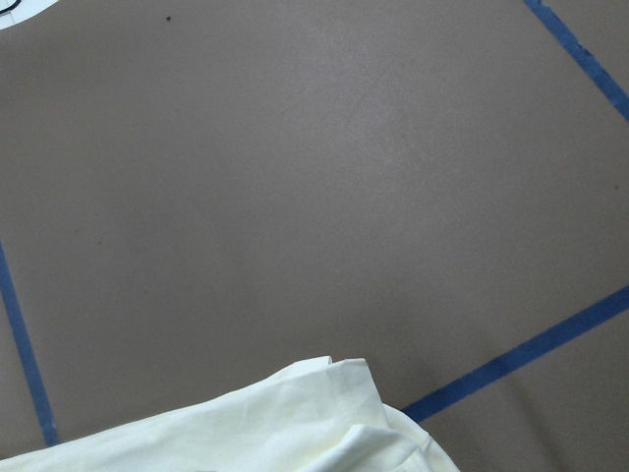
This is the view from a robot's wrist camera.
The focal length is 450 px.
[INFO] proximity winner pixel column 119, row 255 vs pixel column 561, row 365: Pixel column 561, row 365
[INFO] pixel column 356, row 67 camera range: 304 mm
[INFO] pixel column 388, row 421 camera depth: 239 mm
